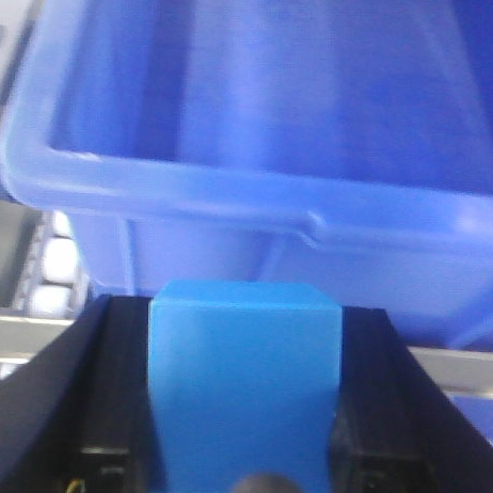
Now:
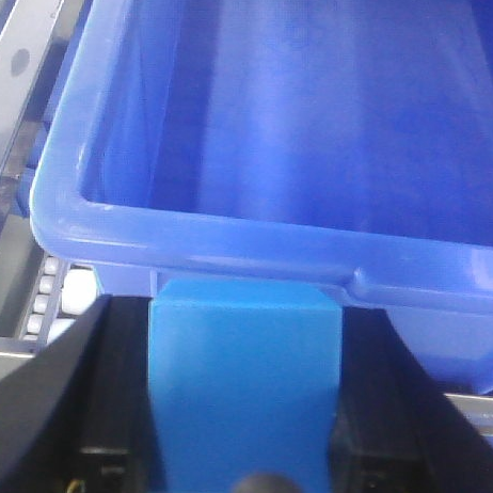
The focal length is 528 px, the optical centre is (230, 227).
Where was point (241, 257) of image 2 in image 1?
[204, 201]
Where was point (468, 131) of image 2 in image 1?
[441, 101]
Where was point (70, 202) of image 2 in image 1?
[38, 150]
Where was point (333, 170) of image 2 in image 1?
[308, 139]
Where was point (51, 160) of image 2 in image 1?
[20, 113]
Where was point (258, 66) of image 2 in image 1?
[235, 40]
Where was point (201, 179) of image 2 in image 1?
[179, 150]
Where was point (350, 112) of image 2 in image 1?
[325, 84]
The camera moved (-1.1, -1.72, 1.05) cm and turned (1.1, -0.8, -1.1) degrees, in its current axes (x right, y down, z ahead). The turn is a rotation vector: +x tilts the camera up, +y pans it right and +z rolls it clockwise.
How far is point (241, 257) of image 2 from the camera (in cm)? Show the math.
Match in image 1: (204, 201)
Lens distortion: small
Without the rotation = (204, 201) rotated by (-1.1, 0.8, 1.1) degrees = (212, 211)
Parallax in y = 211 - 257 = -46 px
Pixels from centre = 211 - 227 = -16 px
Depth = (focal length · move down - pixels from centre · move ahead) / parallax = (528 · (-1.72) - (-16) · 1.05) / (-46) = (-908.16 - (-16.8)) / (-46) = -891.36 / (-46) = 19.4 cm
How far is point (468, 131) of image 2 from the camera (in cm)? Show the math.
Match in image 1: (441, 101)
Lens distortion: small
Without the rotation = (441, 101) rotated by (-1.1, 0.8, 1.1) degrees = (451, 115)
Parallax in x = 451 - 468 = -17 px
Pixels from centre = 451 - 230 = 221 px
Depth = (focal length · move right - pixels from centre · move ahead) / parallax = (528 · (-1.1) - 221 · 1.05) / (-17) = (-580.8 - 232.05) / (-17) = -812.85 / (-17) = 47.8 cm
